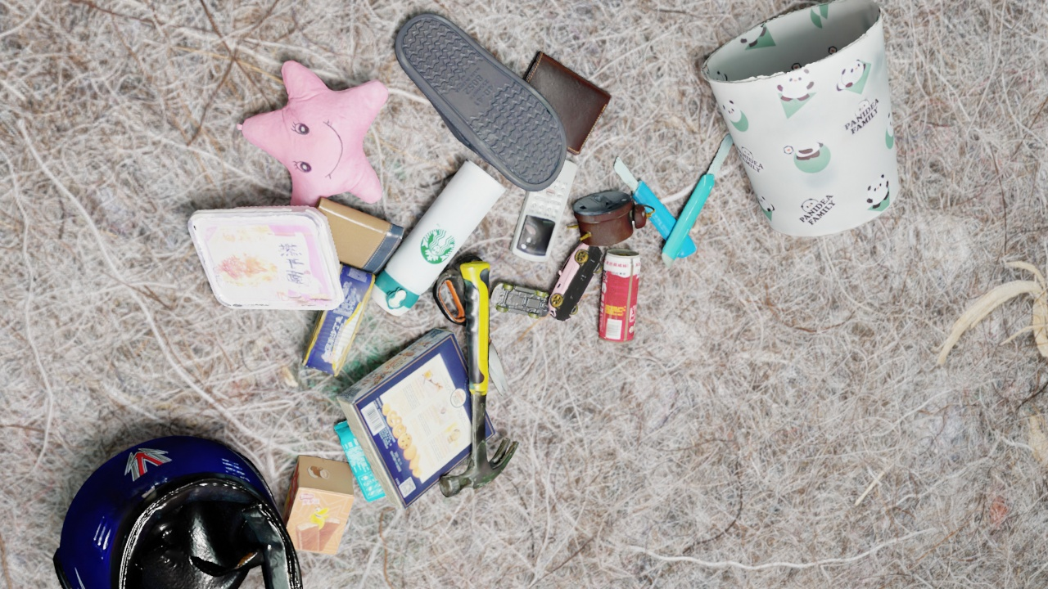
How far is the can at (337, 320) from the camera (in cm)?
99.3
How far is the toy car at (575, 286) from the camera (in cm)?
108.2
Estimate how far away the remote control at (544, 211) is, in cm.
105.3
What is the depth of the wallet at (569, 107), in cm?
101.9
